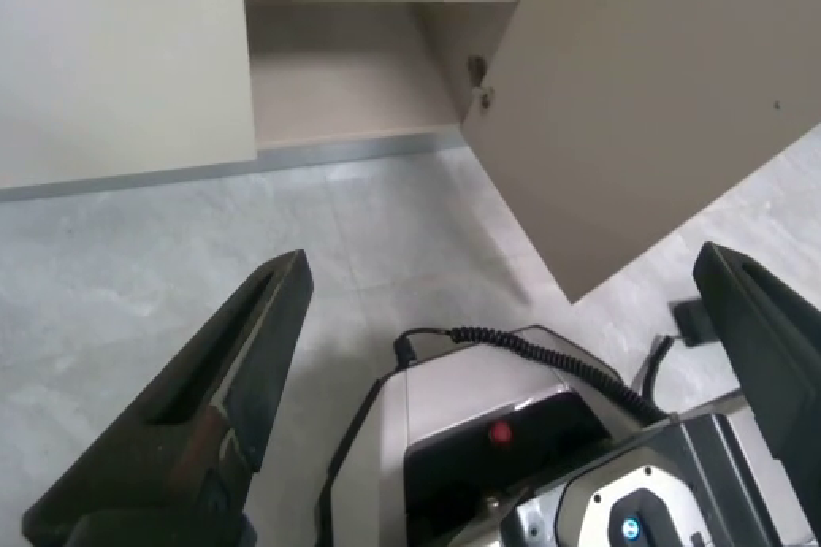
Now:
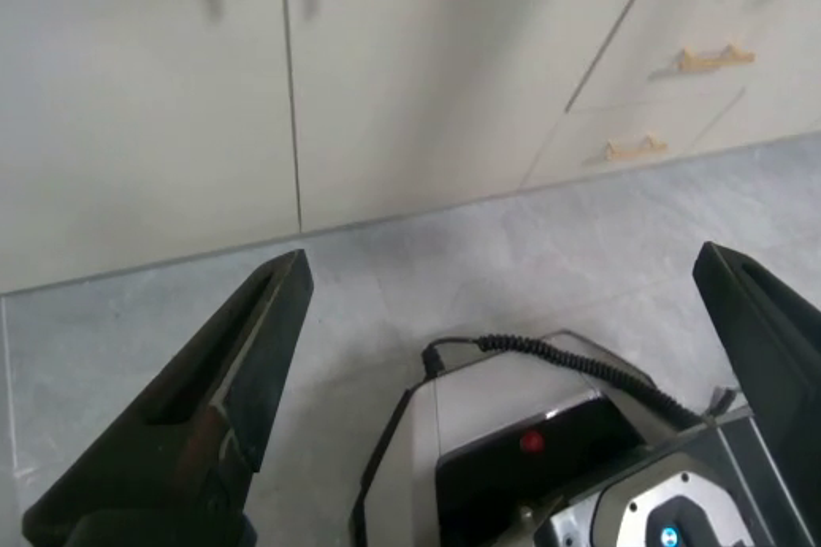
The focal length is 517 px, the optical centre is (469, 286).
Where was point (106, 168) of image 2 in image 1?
[57, 61]
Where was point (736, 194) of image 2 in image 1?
hidden
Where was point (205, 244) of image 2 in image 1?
[159, 162]
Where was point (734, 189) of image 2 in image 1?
hidden
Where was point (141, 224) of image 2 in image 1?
[94, 130]
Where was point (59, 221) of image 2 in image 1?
[8, 116]
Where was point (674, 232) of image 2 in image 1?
hidden
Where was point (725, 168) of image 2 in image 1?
hidden
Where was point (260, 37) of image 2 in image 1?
out of view
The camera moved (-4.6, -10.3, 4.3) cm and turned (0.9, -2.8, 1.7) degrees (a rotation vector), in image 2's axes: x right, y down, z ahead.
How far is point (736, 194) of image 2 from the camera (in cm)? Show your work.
Same point in image 1: hidden, so can't triangulate
Depth ≈ 133.7 cm
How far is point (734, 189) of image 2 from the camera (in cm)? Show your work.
Same point in image 1: hidden, so can't triangulate
Depth ≈ 134.1 cm
